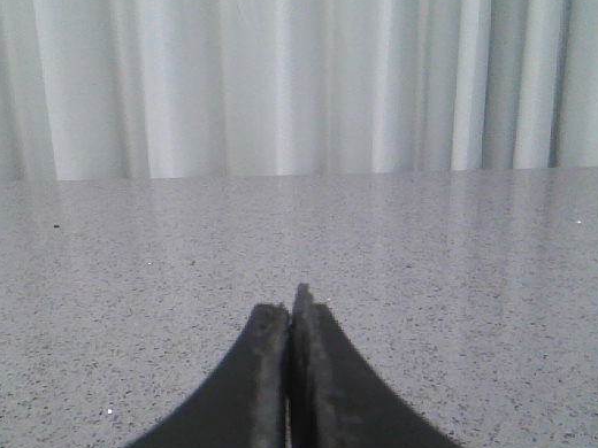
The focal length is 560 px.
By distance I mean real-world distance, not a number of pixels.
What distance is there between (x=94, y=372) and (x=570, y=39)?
0.720 m

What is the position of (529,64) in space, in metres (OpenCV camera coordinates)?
(0.301, -0.208, 0.741)

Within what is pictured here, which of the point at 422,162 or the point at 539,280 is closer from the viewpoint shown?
the point at 539,280

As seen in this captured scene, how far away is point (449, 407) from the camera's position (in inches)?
10.96

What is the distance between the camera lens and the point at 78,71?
729 mm

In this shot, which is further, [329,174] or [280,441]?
[329,174]

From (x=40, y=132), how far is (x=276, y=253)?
1.496 feet

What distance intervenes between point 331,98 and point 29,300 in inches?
18.82

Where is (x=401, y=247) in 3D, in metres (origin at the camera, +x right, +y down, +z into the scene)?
(0.088, 0.020, 0.486)

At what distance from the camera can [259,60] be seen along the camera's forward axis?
728 mm

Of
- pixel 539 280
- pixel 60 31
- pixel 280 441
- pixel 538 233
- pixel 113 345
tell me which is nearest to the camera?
pixel 280 441

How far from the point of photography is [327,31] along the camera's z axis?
0.730 m

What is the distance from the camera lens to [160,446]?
2.63 inches

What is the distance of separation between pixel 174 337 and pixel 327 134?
0.476m

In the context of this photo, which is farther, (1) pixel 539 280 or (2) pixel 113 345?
(1) pixel 539 280

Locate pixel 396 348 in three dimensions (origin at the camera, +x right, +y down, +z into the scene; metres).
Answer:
(0.057, 0.073, 0.331)

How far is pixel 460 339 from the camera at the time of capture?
339mm

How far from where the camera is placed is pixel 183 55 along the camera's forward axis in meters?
0.721

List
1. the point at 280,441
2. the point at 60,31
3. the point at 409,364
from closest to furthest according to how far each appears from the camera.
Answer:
the point at 280,441 → the point at 409,364 → the point at 60,31

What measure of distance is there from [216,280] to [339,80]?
1.340 feet

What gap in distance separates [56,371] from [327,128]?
20.77 inches

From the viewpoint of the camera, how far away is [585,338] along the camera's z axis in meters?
0.337

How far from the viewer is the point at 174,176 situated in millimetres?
761
